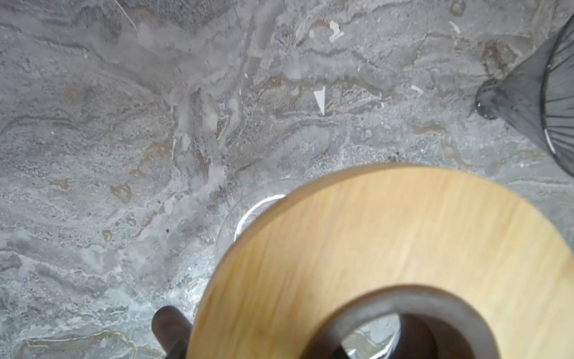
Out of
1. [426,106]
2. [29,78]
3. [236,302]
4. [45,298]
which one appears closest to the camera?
[236,302]

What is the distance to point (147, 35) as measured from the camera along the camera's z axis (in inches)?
8.04

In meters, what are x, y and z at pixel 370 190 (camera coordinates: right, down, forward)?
(0.020, 0.003, 0.077)

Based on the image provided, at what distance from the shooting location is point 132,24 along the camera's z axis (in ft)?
0.658

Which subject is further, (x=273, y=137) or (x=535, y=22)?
(x=535, y=22)

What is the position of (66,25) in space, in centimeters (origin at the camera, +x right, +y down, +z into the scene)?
(-15.3, -10.0, 19.0)

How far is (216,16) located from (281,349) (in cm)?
21.2

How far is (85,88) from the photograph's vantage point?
0.198 meters

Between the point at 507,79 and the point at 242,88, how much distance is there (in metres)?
0.200

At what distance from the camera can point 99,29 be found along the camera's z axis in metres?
0.196

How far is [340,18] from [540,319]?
0.214 m

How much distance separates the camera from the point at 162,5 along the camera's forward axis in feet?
0.669

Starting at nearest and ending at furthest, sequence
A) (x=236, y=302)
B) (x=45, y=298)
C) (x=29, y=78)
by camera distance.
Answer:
(x=236, y=302), (x=29, y=78), (x=45, y=298)

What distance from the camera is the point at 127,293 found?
22.5cm

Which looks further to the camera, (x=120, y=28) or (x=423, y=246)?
(x=120, y=28)

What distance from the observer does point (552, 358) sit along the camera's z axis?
0.315 feet

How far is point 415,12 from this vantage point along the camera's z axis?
25.3 cm

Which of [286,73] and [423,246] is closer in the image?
[423,246]

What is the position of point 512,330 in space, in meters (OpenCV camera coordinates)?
(0.063, 0.040, 0.092)

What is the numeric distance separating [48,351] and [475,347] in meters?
0.288

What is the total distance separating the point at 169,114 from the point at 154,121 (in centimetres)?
1.1

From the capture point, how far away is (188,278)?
0.773 ft

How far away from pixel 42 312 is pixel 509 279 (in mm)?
290
